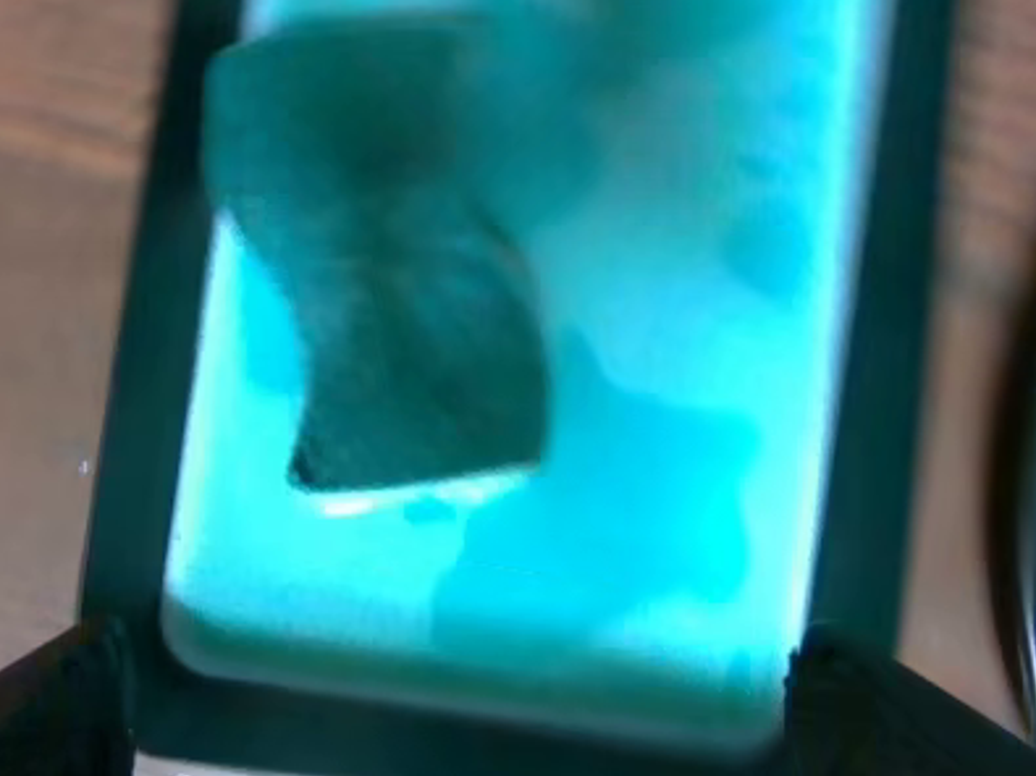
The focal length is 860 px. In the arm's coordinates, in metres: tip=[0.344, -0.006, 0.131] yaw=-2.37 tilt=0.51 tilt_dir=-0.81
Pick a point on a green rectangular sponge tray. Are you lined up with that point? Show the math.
Green rectangular sponge tray: pixel (512, 640)
Where the gripper would land: (456, 518)
Error right in the image ≈ 0.015 m
Error up in the image ≈ -0.033 m
Image right, in the arm's axes = (cos(yaw), sin(yaw)) = (cos(-2.37), sin(-2.37)) = (-0.717, -0.697)
Image up, in the arm's axes = (-sin(yaw), cos(yaw)) = (0.697, -0.717)
Move = error right * image right + error up * image up = 0.015 * (-0.717, -0.697) + (-0.033) * (0.697, -0.717) = (-0.034, 0.013) m
Goal = tip + move = (0.344, -0.006) + (-0.034, 0.013) = (0.310, 0.007) m
Length of the move = sqrt((-0.034)^2 + 0.013^2) = 0.036 m
Lined up (within 0.02 m)? 0.036 >= 0.02, so no
